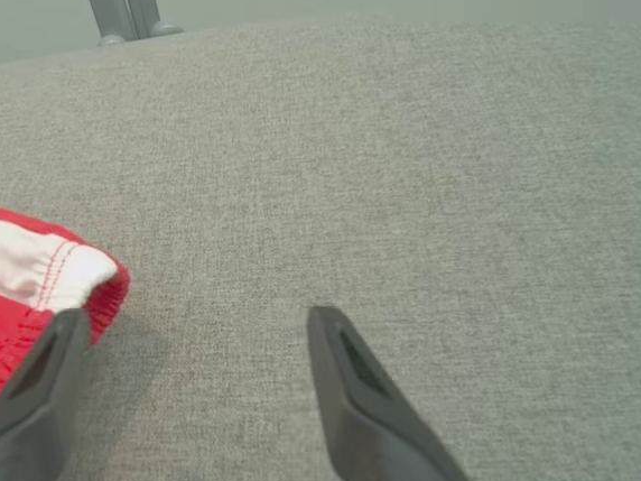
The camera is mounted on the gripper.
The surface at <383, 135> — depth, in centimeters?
~23.0 cm
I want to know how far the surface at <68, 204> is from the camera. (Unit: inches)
~8.0 in
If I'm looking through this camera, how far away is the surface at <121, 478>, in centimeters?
~12.9 cm
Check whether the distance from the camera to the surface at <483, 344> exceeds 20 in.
nope
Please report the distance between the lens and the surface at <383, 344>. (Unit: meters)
~0.162 m
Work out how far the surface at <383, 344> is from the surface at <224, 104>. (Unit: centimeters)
~14.0 cm
